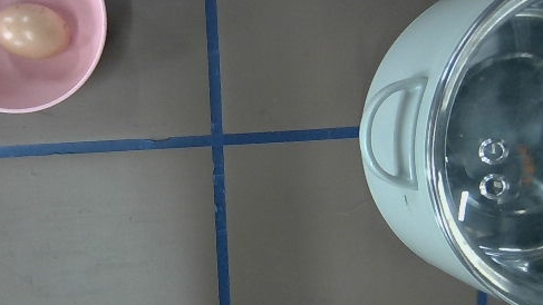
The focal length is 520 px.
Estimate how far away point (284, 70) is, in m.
0.442
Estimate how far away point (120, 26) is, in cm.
42.9
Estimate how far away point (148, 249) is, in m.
0.451
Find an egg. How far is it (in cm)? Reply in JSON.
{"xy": [28, 30], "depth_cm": 40.6}
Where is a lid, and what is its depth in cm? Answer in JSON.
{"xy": [496, 153], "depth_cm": 42.7}
